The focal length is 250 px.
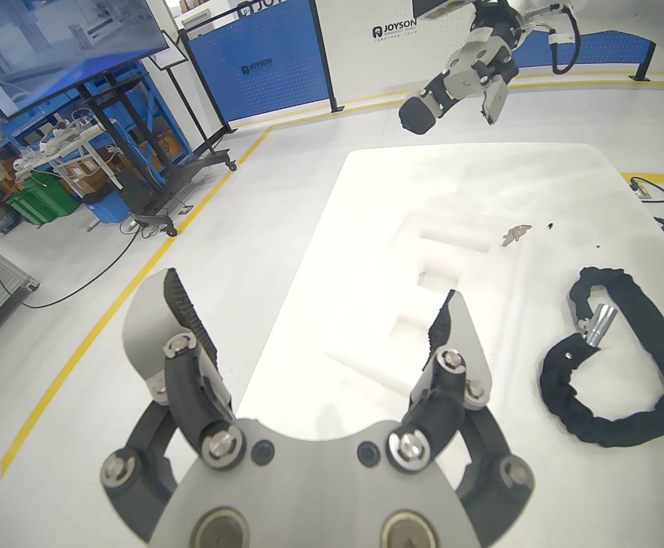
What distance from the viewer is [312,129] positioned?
274.2 centimetres

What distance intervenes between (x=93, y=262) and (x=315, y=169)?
2.056 metres

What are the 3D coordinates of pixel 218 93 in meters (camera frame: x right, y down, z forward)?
(-1.320, -2.478, 3.186)

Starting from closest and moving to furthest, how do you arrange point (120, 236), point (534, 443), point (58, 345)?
point (534, 443) → point (58, 345) → point (120, 236)

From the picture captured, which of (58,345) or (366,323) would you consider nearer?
(366,323)

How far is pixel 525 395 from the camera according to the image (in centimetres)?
25.6

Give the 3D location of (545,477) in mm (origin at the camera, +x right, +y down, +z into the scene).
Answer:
(213, 185, 207)

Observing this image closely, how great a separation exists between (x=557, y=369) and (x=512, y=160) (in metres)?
0.506

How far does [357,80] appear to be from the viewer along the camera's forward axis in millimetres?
2703

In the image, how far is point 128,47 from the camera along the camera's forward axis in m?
1.635

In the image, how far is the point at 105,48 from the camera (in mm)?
1494

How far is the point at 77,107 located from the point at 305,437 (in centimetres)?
338.6

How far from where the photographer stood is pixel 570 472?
0.204 meters

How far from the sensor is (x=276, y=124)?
10.510 ft

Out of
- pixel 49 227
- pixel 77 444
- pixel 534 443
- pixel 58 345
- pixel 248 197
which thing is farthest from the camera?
pixel 49 227

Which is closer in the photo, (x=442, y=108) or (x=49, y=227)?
(x=442, y=108)

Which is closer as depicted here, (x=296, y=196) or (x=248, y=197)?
(x=296, y=196)

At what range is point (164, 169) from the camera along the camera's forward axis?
2626 mm

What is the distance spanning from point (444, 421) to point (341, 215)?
493 mm

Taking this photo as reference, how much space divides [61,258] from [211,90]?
2.706 m

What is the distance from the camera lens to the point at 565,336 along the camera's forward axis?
286 millimetres

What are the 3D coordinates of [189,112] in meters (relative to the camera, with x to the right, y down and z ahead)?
(-1.424, -1.854, 2.659)

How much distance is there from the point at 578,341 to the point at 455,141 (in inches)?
81.43
